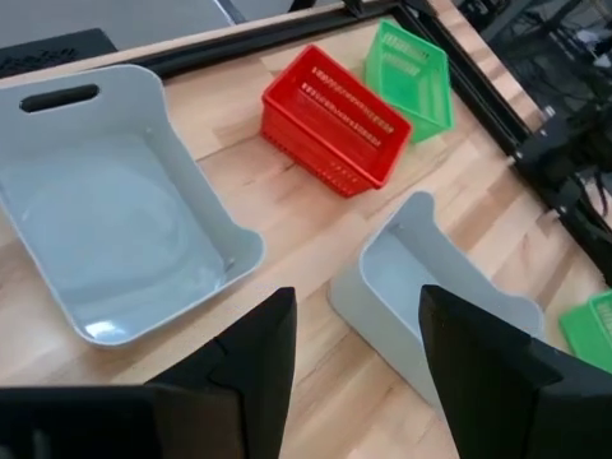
### Before I do anything, I need to know how wide the grey basket seen at (x=139, y=246) is.
1: 203 mm 2: 289 mm 3: 142 mm
3

### How much length does the grey basket seen at (x=139, y=246) have?
1: 142 mm 2: 201 mm
2

### Which is the far one, the grey basket seen at (x=139, y=246) or the green basket seen at (x=406, y=64)?
1: the green basket 2: the grey basket
1

